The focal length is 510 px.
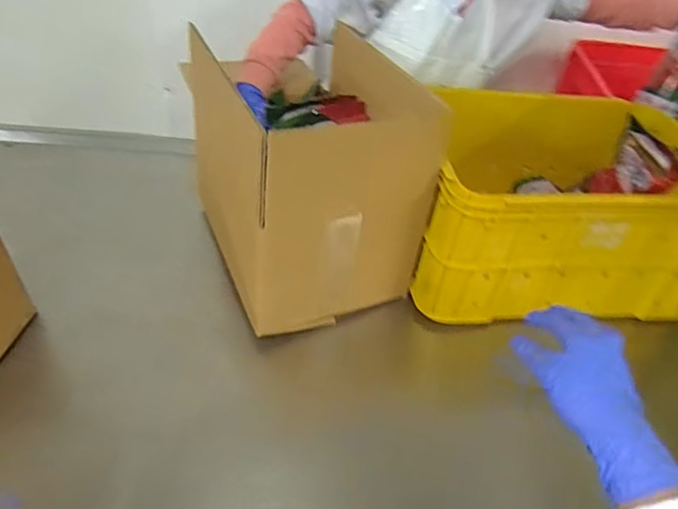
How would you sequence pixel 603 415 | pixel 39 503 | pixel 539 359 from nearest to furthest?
pixel 603 415 → pixel 539 359 → pixel 39 503

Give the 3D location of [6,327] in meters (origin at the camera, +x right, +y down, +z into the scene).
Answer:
(-0.473, 0.103, 0.729)

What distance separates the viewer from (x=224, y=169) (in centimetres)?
79.6

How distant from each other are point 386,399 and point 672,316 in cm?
50.8

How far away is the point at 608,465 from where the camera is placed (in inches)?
14.19

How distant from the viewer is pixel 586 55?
1.298 meters

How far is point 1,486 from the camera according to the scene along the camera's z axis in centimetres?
64.9

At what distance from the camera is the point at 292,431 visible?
2.663 feet

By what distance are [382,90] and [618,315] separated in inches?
21.73

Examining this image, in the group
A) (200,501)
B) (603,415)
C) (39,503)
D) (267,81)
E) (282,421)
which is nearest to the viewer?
(603,415)

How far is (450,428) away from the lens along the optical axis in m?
0.864

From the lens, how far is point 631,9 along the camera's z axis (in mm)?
1011

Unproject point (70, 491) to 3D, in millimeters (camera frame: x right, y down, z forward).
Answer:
(-360, 319, 688)

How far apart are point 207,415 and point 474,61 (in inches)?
32.32

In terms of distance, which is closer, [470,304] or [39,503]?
[39,503]

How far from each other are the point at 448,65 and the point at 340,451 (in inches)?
28.83

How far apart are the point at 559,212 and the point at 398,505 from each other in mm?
523

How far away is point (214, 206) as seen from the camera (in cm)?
87.1

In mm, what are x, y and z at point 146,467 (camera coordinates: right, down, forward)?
(-246, 272, 654)

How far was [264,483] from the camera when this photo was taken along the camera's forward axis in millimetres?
764

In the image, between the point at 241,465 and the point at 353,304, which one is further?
the point at 353,304

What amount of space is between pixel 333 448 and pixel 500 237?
429 millimetres

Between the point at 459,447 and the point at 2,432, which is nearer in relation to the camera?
the point at 2,432
